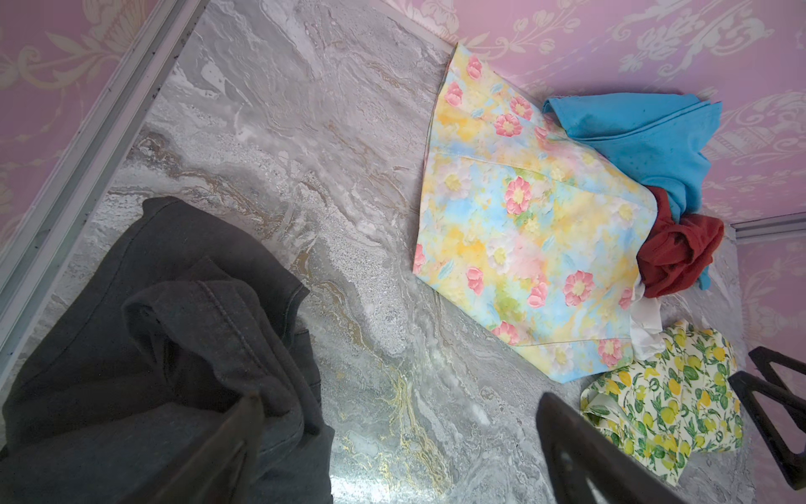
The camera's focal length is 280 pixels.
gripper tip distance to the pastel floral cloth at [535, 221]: 385 mm.
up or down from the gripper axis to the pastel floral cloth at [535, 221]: Down.
